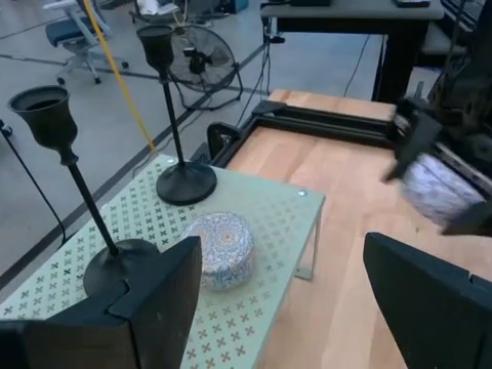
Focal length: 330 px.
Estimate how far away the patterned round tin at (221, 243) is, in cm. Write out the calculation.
Physical size ≈ 6.5 cm
Edge pixels: (212, 213), (235, 286)
Size in the image = sqrt((235 - 212)^2 + (286 - 213)^2) = 77 px
Distance = focal length * physical size / size in the image = 330 * 6.5 / 77 = 27.9 cm
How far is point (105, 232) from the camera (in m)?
0.257
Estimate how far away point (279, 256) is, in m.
0.297
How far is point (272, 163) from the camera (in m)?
0.619
